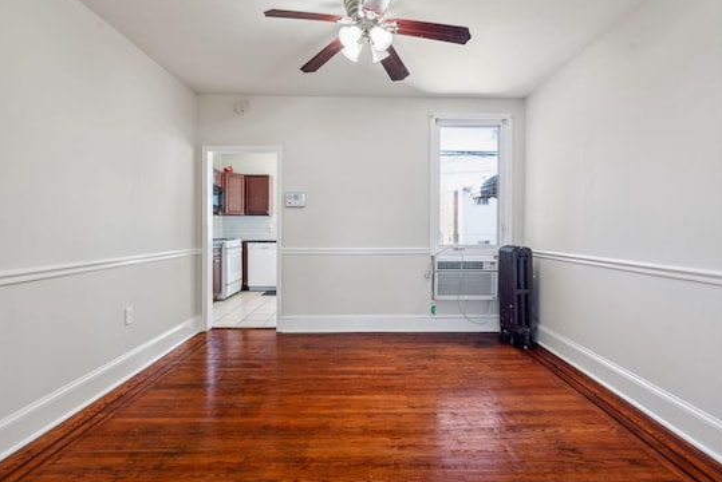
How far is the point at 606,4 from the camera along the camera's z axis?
2058 millimetres

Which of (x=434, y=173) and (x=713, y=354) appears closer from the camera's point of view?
(x=713, y=354)

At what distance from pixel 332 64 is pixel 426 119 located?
1229mm

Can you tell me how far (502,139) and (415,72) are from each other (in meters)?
1.32

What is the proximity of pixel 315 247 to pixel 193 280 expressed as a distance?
1.31 m

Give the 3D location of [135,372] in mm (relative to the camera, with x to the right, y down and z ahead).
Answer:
(-1698, 992, 2619)

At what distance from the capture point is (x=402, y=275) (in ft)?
12.0

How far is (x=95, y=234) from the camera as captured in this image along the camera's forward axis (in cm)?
222

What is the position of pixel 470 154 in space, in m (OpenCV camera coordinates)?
(1.20, -0.95, 3.73)

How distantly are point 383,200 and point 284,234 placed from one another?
1109 millimetres

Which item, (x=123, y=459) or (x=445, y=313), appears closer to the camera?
(x=123, y=459)

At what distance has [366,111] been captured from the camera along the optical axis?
3579 mm

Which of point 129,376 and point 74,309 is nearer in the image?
point 74,309

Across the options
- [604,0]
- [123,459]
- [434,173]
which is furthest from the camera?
[434,173]

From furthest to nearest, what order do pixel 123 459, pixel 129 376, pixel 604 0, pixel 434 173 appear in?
pixel 434 173 → pixel 129 376 → pixel 604 0 → pixel 123 459

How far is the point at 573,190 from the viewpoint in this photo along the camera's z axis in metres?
2.78

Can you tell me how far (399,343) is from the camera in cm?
331

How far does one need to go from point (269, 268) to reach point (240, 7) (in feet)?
14.8

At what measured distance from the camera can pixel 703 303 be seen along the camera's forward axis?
1.72 meters

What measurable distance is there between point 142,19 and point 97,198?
4.00 ft

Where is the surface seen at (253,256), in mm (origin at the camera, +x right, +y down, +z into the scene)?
(-1899, 264, 6102)

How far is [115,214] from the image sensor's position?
2.40 m

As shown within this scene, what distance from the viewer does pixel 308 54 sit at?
8.70 feet
